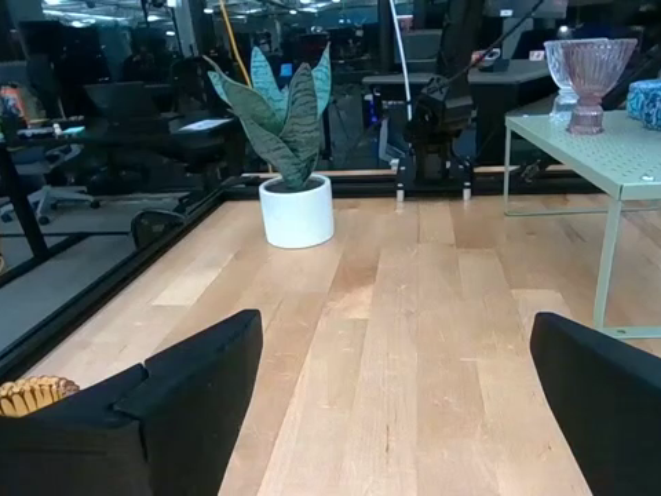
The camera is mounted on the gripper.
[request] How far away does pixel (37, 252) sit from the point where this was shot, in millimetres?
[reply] 2822 millimetres.
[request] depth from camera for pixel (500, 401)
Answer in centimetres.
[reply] 31.5 centimetres.
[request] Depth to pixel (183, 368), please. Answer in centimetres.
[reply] 7.4 centimetres.
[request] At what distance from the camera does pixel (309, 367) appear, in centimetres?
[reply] 37.0 centimetres.
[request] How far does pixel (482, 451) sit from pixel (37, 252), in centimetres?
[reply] 317.5 centimetres.
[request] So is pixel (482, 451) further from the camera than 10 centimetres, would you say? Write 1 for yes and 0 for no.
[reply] 1
